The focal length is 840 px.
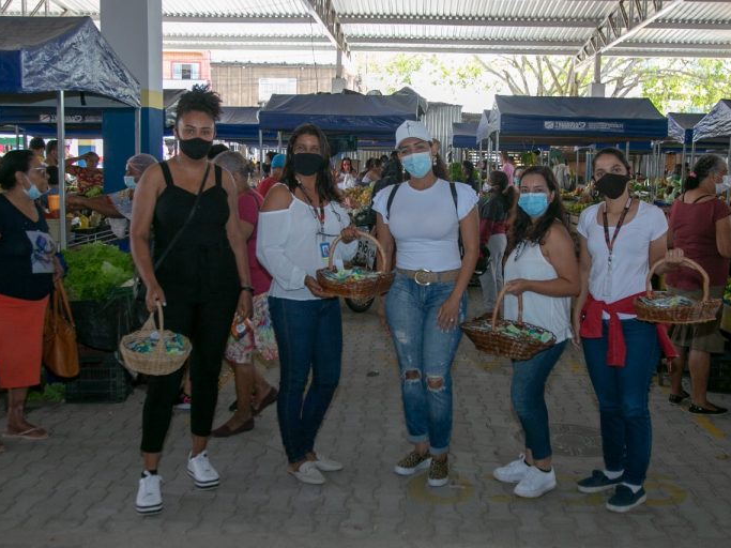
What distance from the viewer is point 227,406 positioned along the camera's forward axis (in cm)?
676

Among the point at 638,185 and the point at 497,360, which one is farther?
the point at 638,185

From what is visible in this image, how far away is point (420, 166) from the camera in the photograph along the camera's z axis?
4611mm

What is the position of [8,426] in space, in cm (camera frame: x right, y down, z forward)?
(-246, 105, 577)

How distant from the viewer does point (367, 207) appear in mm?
12305

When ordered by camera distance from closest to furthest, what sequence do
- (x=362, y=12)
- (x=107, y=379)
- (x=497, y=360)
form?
(x=107, y=379) < (x=497, y=360) < (x=362, y=12)

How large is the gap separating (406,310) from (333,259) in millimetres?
504

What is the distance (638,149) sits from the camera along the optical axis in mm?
25042

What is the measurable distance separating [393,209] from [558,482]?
1932mm

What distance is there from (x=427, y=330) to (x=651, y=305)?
3.96 feet

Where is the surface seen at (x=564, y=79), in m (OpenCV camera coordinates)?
(10.95, -10.68, 45.85)

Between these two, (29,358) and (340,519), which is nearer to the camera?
(340,519)

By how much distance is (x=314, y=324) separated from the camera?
4.67 metres

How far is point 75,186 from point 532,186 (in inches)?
502

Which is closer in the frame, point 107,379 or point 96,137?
point 107,379

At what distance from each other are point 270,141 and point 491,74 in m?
25.4

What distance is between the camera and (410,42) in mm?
25037

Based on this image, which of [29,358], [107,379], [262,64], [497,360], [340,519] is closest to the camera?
[340,519]

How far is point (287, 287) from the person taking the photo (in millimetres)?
4523

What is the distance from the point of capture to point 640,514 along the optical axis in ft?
14.9

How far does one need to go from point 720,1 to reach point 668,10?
136 centimetres

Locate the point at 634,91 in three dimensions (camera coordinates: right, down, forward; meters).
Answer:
(16.57, -11.26, 51.39)

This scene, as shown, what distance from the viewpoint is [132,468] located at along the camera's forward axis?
5172 mm
